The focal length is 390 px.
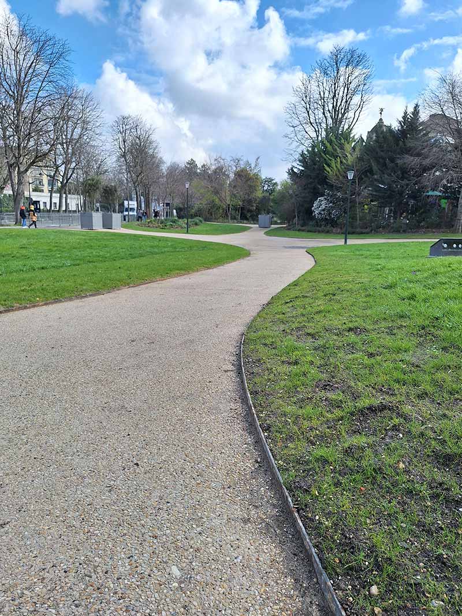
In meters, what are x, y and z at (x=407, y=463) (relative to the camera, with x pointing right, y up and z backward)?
(1.16, -1.02, -2.54)

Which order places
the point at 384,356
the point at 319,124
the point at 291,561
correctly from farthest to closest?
the point at 319,124 → the point at 384,356 → the point at 291,561

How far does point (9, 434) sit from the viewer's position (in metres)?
3.18

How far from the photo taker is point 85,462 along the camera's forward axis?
9.24 feet

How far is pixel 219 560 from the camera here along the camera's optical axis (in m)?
2.00

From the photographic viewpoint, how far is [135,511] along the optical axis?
2338 mm

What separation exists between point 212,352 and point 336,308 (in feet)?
7.59

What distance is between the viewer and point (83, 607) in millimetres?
1742

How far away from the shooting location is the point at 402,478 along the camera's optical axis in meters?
2.40

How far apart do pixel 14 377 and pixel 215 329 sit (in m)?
2.97

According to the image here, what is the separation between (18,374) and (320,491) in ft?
11.8

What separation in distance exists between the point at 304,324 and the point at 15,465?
13.5 feet

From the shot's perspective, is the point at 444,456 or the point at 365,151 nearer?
the point at 444,456

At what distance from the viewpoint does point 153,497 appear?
2.46 m

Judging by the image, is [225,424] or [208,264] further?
[208,264]

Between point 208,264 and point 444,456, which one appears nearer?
point 444,456

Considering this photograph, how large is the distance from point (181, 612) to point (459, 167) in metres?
35.8

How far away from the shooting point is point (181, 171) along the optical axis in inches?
2744

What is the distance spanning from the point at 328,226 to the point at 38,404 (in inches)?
1517

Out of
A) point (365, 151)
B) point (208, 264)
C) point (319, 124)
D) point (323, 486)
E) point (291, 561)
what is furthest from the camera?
point (319, 124)

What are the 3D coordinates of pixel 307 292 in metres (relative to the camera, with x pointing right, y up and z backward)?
(1.61, 0.33, -8.15)

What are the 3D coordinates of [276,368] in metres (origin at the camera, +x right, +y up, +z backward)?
(0.52, -0.67, -4.35)

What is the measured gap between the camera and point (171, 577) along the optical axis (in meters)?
1.90
